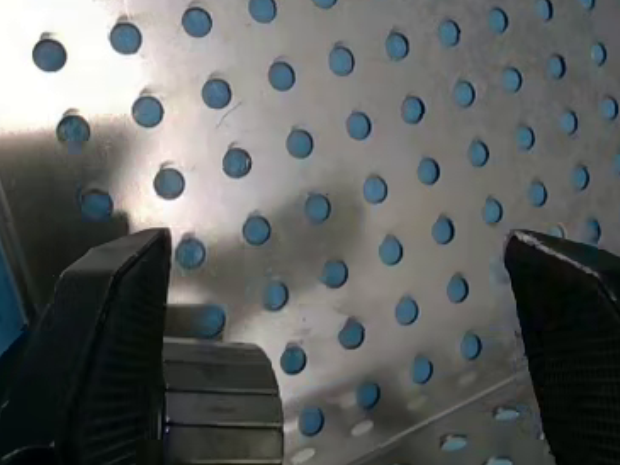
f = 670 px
Query: Compute the depth of the point at column 566, row 406 in camera coordinates. Reply in plain English.
Result: Looks like 8.9 centimeters.
Query: Compute the depth of the point at column 417, row 335 in camera coordinates. Reply in plain English.
Result: Looks like 15.4 centimeters.
Query: Compute the depth of the point at column 603, row 85 in camera coordinates. Reply in plain English.
Result: Looks like 17.6 centimeters.
Query: Compute the depth of the point at column 58, row 89 in camera coordinates. Reply in plain English.
Result: Looks like 11.8 centimeters.
Query: Compute the depth of the point at column 9, row 177 in camera coordinates. Reply in plain English.
Result: Looks like 11.4 centimeters.
